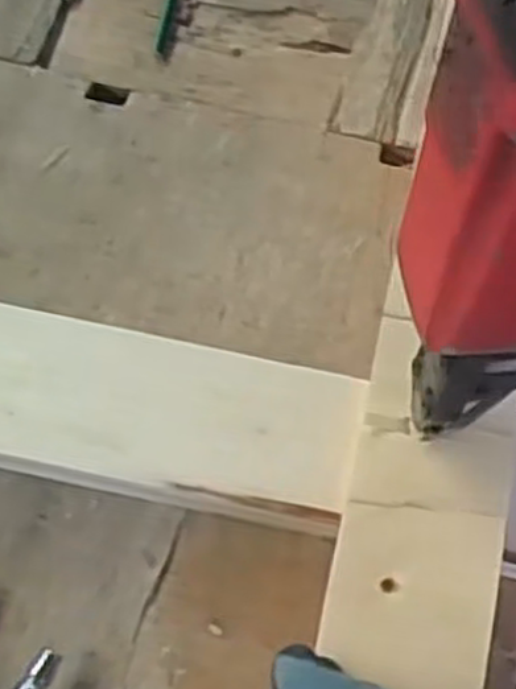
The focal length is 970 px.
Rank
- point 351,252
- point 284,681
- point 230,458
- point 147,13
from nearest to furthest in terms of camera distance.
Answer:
point 284,681, point 230,458, point 351,252, point 147,13

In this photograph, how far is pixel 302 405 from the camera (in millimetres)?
470

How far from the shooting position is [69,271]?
54.4 cm

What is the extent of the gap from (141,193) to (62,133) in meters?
0.061

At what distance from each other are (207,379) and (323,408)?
2.26 inches

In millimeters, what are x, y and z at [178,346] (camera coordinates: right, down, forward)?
(-38, 0, 481)

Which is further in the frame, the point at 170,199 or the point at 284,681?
the point at 170,199

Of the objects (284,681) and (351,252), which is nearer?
(284,681)

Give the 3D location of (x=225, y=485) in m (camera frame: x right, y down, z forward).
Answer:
(-0.014, 0.064, 0.460)

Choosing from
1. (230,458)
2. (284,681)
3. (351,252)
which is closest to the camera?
(284,681)

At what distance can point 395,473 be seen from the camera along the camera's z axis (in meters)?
0.435

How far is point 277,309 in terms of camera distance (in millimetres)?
530

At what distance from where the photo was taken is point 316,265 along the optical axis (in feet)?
1.756

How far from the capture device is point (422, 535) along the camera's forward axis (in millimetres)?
425

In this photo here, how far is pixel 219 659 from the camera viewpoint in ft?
1.584

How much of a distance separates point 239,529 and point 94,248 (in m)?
0.174

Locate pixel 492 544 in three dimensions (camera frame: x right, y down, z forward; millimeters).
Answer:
(102, 86, 419)

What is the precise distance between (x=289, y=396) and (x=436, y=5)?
27.8 centimetres

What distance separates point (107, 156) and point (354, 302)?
0.545ft

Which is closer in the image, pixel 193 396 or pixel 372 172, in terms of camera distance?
pixel 193 396

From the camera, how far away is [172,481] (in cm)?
46.3

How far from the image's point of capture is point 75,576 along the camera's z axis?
1.635 feet

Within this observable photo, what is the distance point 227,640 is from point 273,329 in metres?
0.157
